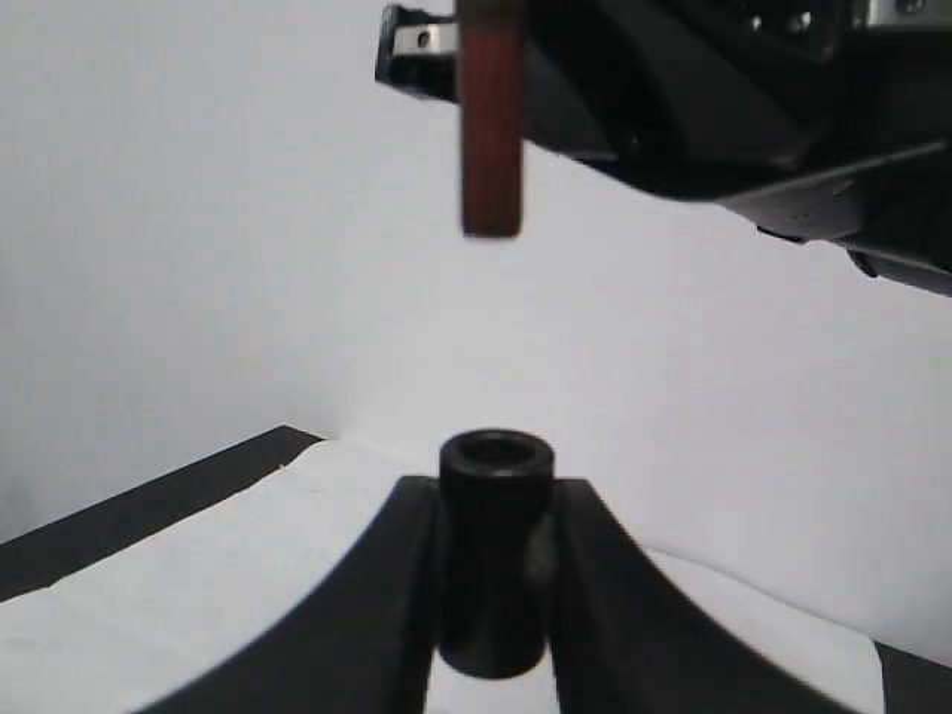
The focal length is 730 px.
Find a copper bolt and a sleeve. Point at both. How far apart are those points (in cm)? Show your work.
Copper bolt: pixel (493, 128), depth ≈ 9.7 cm
Sleeve: pixel (496, 554), depth ≈ 10.2 cm
Gap in the image plane ≈ 5.8 cm
Depth gap = 10.2 - 9.7 = 0.5 cm
Total distance = sqrt(gap in the image plane^2 + depth gap^2) = sqrt(5.8^2 + 0.5^2) = 5.8 cm
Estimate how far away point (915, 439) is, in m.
0.595
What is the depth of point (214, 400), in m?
0.909
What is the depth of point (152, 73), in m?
0.811
